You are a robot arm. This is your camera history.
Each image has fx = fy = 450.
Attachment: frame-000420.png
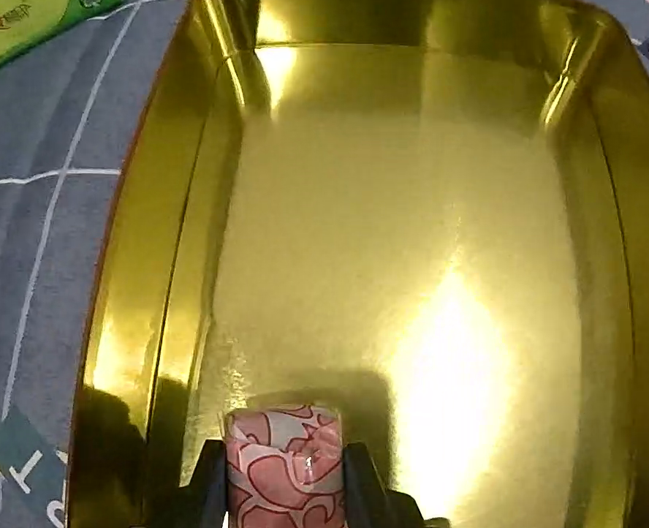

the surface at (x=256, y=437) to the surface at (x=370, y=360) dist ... 5.2 cm
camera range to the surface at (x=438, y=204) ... 16.4 cm
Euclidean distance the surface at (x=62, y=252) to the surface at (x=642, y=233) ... 23.1 cm
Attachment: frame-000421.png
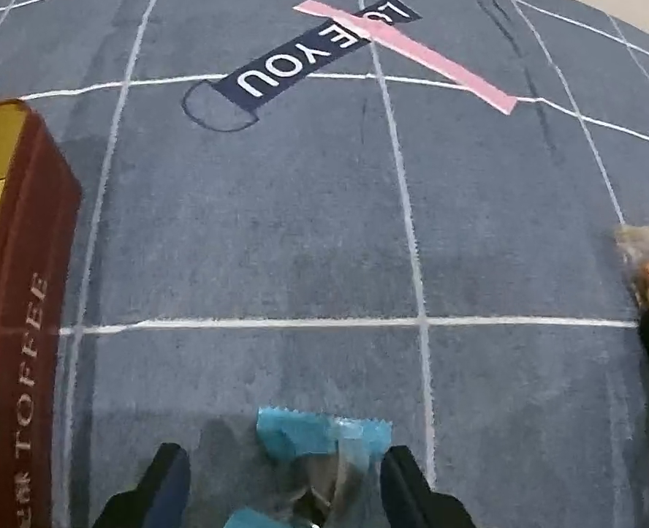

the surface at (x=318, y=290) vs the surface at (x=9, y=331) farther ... the surface at (x=318, y=290)
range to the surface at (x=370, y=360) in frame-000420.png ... 14.5 cm
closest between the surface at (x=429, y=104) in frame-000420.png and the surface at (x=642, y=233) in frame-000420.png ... the surface at (x=642, y=233) in frame-000420.png
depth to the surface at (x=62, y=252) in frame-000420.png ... 16.4 cm
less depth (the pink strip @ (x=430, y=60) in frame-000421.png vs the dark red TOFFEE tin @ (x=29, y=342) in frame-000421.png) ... the dark red TOFFEE tin
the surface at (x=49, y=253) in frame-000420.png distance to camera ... 16.5 cm
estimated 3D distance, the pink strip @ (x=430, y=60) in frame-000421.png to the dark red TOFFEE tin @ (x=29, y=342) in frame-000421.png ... 22.9 cm
